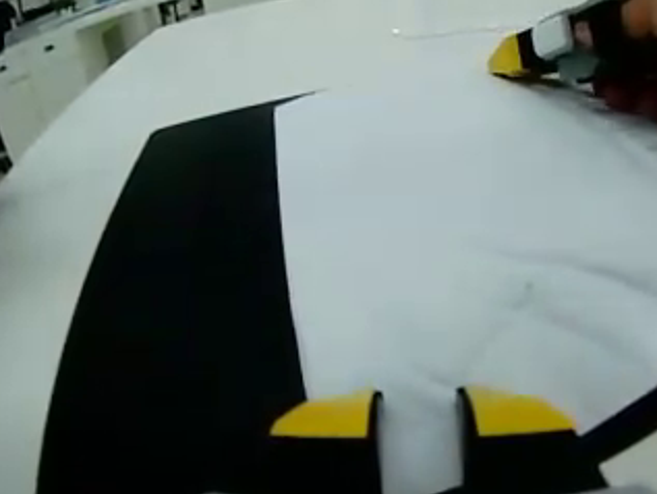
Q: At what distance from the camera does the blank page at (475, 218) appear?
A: roughly 17.9 cm
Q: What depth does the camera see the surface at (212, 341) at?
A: roughly 16.1 cm
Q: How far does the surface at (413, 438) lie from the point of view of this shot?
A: roughly 11.5 cm
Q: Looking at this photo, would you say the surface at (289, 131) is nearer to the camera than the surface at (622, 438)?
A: nope
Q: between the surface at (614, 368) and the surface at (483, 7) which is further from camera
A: the surface at (483, 7)
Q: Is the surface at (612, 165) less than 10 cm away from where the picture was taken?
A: nope
